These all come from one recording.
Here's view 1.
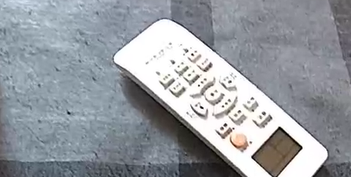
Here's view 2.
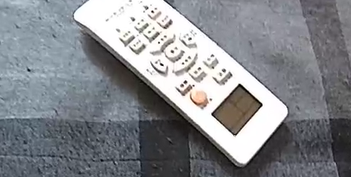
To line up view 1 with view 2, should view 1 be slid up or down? Up.
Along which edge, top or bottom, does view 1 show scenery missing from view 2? Top.
